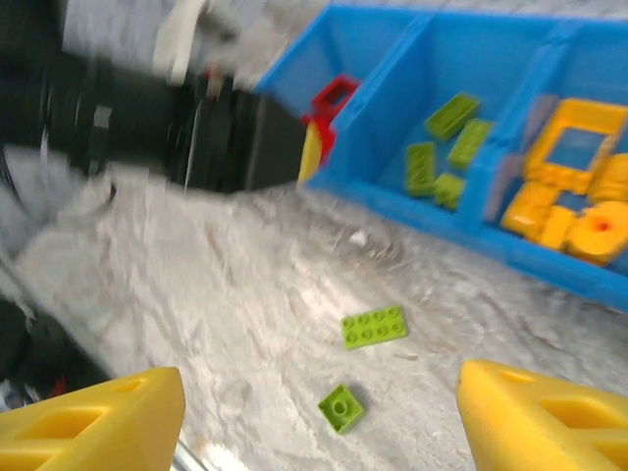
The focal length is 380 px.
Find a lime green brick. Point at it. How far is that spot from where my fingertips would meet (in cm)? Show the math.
Where the fingertips would meet: at (319, 381), depth ~ 9.3 cm
Lime green brick: at (476, 130), depth ~ 45.2 cm
Forward = object depth - fingertip depth = 45.2 - 9.3 = 35.9 cm
Right of the fingertips ~ 19.0 cm
Down from the fingertips ~ -16.1 cm
Total distance = sqrt(forward**2 + right**2 + down**2) = sqrt(35.9**2 + 19.0**2 + (-16.1)**2) = 43.7 cm
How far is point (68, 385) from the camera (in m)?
0.48
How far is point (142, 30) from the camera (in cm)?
72.8
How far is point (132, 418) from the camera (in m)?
0.07
